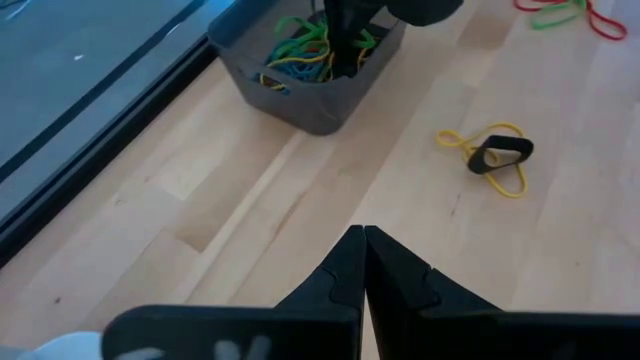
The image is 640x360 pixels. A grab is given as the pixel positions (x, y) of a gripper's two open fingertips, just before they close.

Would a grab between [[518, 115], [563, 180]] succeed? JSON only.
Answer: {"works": false, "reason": "misses"}

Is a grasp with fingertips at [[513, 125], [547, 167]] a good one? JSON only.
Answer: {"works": false, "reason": "slips"}

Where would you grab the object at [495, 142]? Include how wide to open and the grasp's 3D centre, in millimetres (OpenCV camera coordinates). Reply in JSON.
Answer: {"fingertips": [[479, 135], [508, 179]], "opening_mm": 51, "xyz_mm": [159, -25, 300]}

